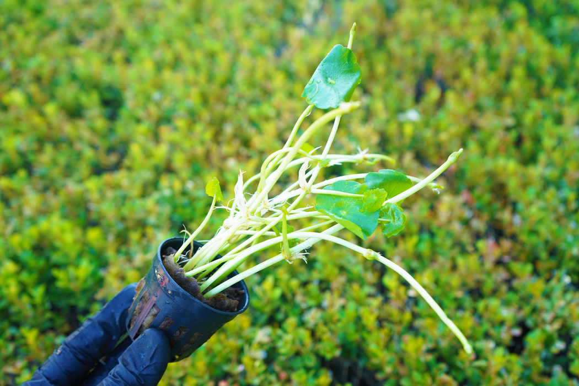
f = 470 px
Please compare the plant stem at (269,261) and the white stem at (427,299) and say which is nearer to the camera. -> white stem
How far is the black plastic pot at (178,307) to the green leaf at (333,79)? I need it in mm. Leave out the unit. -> 137
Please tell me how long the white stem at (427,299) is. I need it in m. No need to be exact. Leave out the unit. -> 0.06
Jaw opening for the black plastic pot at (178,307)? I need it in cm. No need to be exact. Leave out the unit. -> 4
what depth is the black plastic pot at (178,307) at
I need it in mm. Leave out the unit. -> 230
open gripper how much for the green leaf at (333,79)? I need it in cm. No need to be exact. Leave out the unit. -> 2
